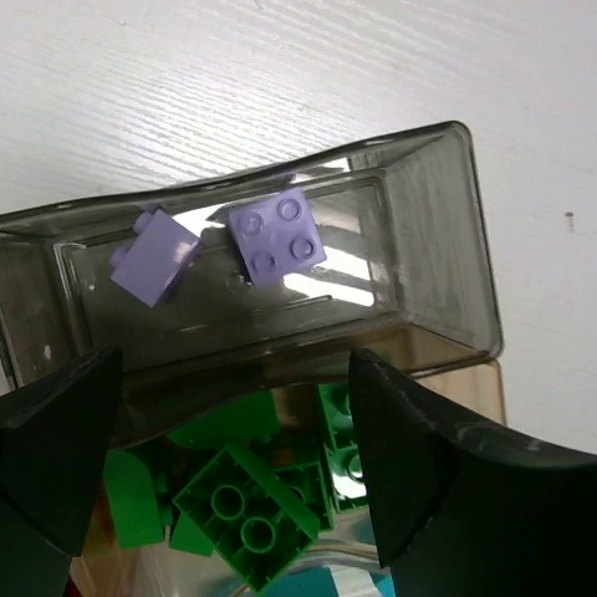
Q1. I'd like the distance from the camera to the green lego located at (x=255, y=521).
[A] 40.0 cm [B] 86.1 cm [C] 8.6 cm [D] 18.6 cm
A1. D

Q2. In the real world, how wide is the green lego located at (x=255, y=521)?
[A] 4.7 cm [B] 8.6 cm [C] 15.5 cm
A2. A

